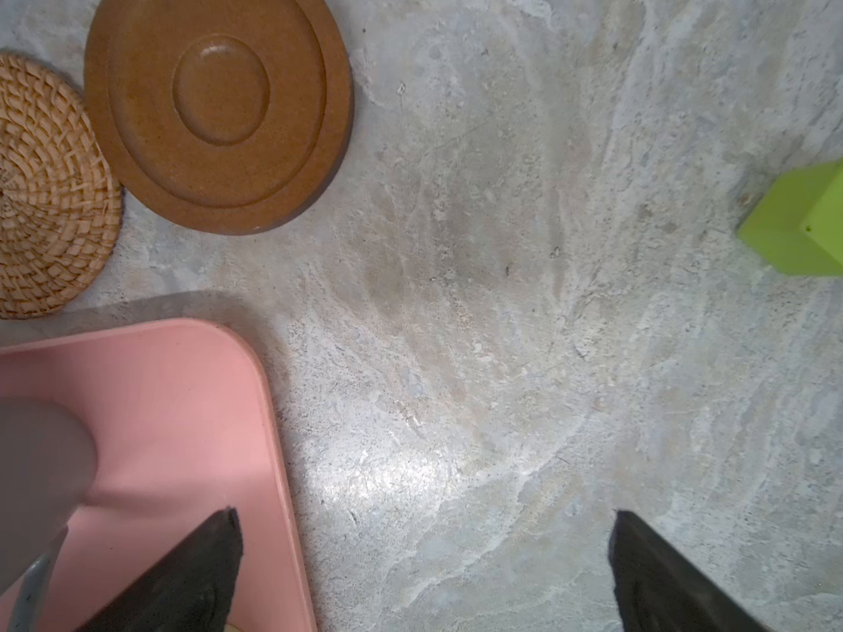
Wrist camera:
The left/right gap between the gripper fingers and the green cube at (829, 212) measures 5.9 inches to the right.
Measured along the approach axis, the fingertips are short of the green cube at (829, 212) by 3.1 inches.
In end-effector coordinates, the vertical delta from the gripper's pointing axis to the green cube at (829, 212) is 2.1 inches up.
